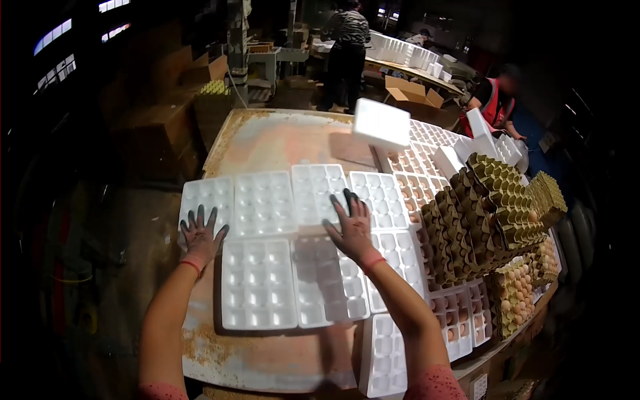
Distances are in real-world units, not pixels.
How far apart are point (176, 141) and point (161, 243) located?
0.791m

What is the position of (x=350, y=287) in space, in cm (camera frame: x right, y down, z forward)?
(11.2, 26.0, 54.3)

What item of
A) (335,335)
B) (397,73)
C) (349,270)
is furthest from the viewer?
(397,73)

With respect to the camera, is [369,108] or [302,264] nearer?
[302,264]

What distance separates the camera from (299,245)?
0.553 metres

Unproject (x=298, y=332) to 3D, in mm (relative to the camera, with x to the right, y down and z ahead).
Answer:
(-33, 357, 453)

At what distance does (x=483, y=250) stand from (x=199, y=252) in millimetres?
692

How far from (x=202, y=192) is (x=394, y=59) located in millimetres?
3018

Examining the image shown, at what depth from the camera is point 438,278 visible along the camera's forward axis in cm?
51.2

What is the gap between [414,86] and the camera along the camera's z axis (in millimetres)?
1976

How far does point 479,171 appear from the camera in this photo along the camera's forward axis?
1.320 ft

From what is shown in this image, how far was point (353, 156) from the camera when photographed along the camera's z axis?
91.3 cm

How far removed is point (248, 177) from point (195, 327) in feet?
1.709

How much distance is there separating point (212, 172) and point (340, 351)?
2.552ft

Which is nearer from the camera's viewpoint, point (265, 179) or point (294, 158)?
point (265, 179)

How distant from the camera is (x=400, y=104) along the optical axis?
1.742 m

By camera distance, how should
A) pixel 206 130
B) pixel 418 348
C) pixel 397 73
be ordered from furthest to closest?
pixel 397 73 > pixel 206 130 > pixel 418 348

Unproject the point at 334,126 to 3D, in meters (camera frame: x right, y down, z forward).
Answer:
(0.124, -0.375, 1.036)

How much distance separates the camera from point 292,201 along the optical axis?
64.5 centimetres

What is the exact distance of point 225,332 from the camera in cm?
42.4

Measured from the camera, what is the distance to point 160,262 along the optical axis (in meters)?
1.097

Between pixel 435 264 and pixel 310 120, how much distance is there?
2.952 ft

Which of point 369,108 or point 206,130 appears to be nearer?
point 369,108
